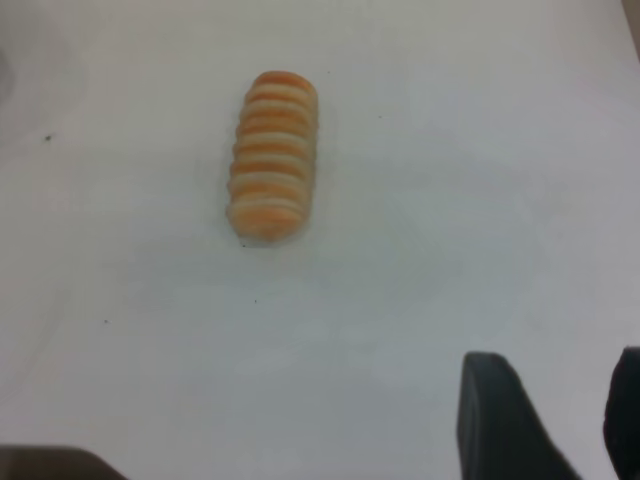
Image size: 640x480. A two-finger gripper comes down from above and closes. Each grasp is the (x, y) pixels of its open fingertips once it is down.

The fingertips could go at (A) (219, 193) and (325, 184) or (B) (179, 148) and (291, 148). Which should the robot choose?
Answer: A

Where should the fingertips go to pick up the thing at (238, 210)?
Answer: [[220, 157], [328, 164]]

